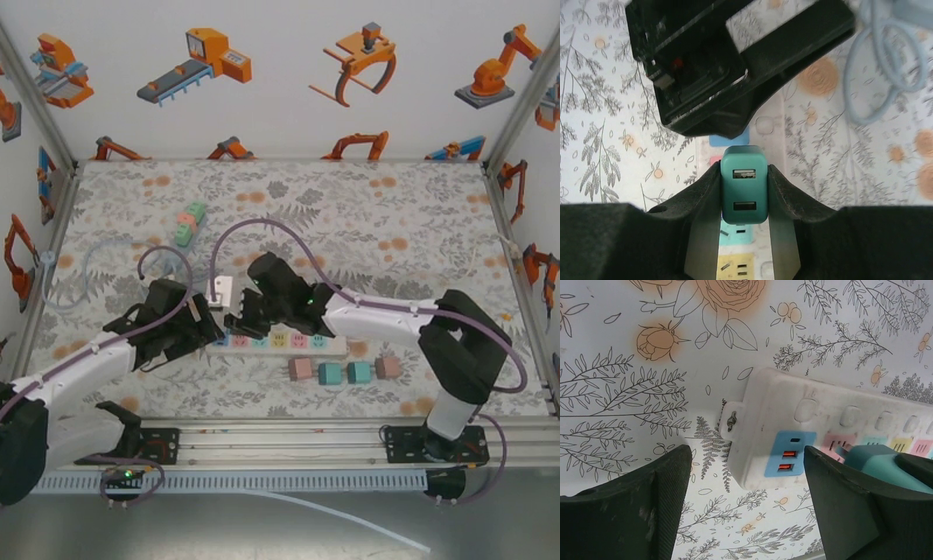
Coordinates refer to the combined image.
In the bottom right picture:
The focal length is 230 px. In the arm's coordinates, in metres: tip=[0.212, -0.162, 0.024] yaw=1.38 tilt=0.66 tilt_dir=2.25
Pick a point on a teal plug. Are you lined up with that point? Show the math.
Teal plug: at (877, 458)
Where the gripper would land if lowered straight down: (746, 449)
Offset right in the picture ≈ 0.060 m
Offset up in the picture ≈ 0.004 m
Picture right, in the arm's axes = (cos(yaw), sin(yaw)) = (cos(1.38), sin(1.38)) = (0.190, 0.982)
Picture up, in the arm's axes = (-sin(yaw), cos(yaw)) = (-0.982, 0.190)
Move = offset right × picture right + offset up × picture up = 0.060 × (0.190, 0.982) + 0.004 × (-0.982, 0.190) = (0.007, 0.060) m
Target = tip + move = (0.212, -0.162) + (0.007, 0.060) = (0.219, -0.102) m
Distance to move = √(0.007² + 0.060²) = 0.060 m
Lined up (within 0.02 m)? 0.060 ≥ 0.02, so no
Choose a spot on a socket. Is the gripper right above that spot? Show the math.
Socket: at (793, 409)
Where the gripper would land if lowered straight down: (746, 449)
Offset right in the picture ≈ 0.025 m
Offset up in the picture ≈ 0.028 m
Picture right, in the arm's axes = (cos(yaw), sin(yaw)) = (cos(1.38), sin(1.38)) = (0.190, 0.982)
Picture up, in the arm's axes = (-sin(yaw), cos(yaw)) = (-0.982, 0.190)
Move = offset right × picture right + offset up × picture up = 0.025 × (0.190, 0.982) + 0.028 × (-0.982, 0.190) = (-0.023, 0.030) m
Target = tip + move = (0.212, -0.162) + (-0.023, 0.030) = (0.189, -0.132) m
Distance to move = √((-0.023)² + 0.030²) = 0.038 m
Lined up (within 0.02 m)? 0.038 ≥ 0.02, so no
